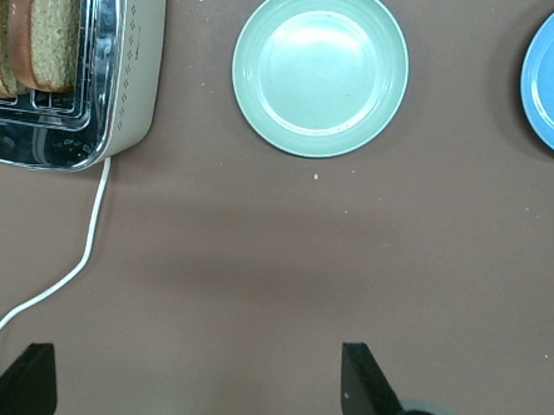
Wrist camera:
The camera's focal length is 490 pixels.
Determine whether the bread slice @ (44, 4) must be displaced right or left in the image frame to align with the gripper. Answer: Right
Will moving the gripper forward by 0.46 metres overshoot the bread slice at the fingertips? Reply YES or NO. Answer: YES
